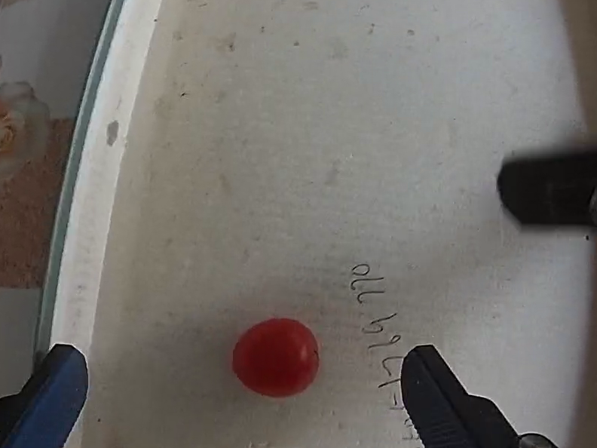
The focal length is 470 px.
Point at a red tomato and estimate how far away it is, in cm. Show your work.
Position in the image: (275, 357)
Edge pixels: (231, 357), (319, 357)
Apparent size = 319 − 231 = 88 px
Real size ≈ 2.5 cm
Distance = focal length × real size / apparent size = 470 × 2.5 / 88 = 13.4 cm
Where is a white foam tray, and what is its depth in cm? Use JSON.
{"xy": [119, 102], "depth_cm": 14.4}
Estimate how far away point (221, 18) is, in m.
0.162
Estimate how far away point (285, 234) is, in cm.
14.5
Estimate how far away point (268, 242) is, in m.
0.145
